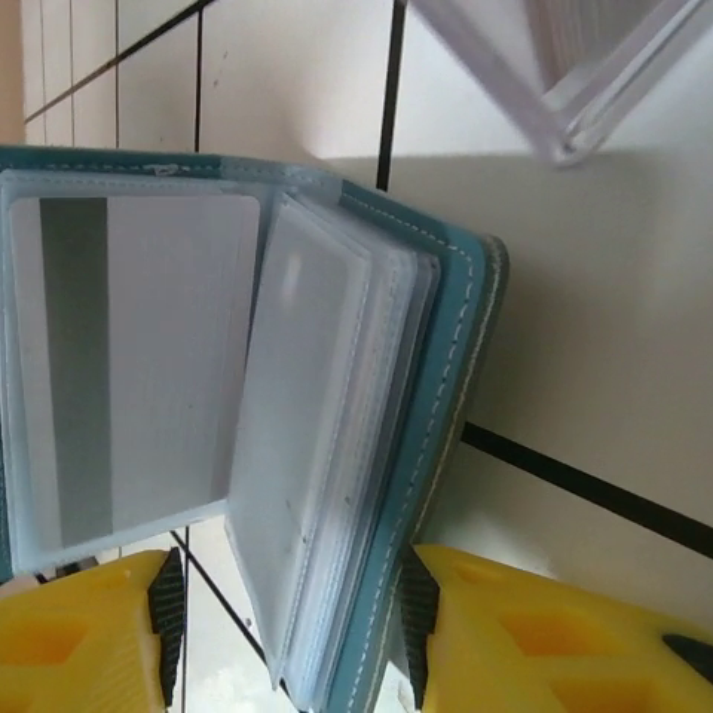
Question: Suppose the left side of the image were blacked out. Would the dark strip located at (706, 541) be hidden?
Answer: no

Question: Suppose the wallet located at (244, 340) was accidentally set down in the dark strip's spot. To return it, should it go left or right in this view?
Answer: left

Question: Suppose the planner flips the frame vertically. Which side, right or left, holds the wallet?
Answer: left

Question: In top-left-origin pixel coordinates, is the y of the wallet minus the y of the dark strip negative or positive?
Answer: negative

